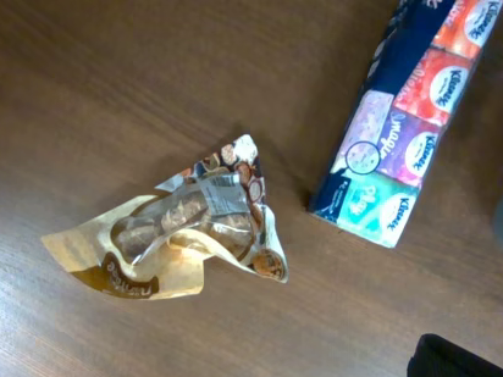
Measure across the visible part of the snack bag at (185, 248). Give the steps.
True size ≈ 16.2 cm
Opposite edges: (100, 291), (267, 207)
Apparent size = √((267 − 100)² + (291 − 207)²) = 187 px
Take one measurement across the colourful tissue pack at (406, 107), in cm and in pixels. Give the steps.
True size ≈ 7.4 cm
Opposite edges: (362, 88), (447, 125)
Apparent size = √((447 − 362)² + (125 − 88)²) = 93 px
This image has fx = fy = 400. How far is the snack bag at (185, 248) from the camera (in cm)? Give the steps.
Distance = focal length × true size ÷ apparent size = 400 × 16.2 ÷ 187 = 34.7 cm
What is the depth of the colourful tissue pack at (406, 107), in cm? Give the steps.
Distance = focal length × true size ÷ apparent size = 400 × 7.4 ÷ 93 = 31.8 cm
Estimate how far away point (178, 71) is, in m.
0.383
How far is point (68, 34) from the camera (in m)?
0.388
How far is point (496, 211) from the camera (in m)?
0.369
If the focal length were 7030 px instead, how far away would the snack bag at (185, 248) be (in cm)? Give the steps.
Distance = focal length × true size ÷ apparent size = 7030 × 16.2 ÷ 187 = 609.0 cm
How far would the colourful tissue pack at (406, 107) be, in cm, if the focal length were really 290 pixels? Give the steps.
Distance = focal length × true size ÷ apparent size = 290 × 7.4 ÷ 93 = 23.1 cm
